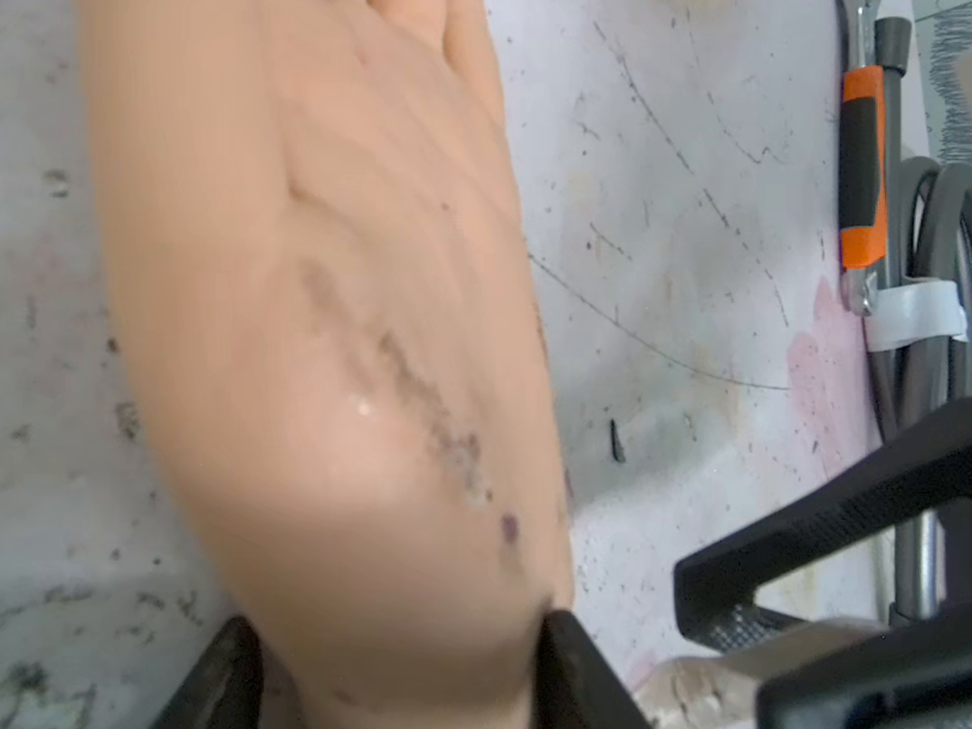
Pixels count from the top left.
The left/right gap between the gripper fingers and the white strap @ column 919, row 311 measures 244 mm to the right.
The forward distance from the fingertips along the gripper's axis to the white strap @ column 919, row 311 is 190 mm.
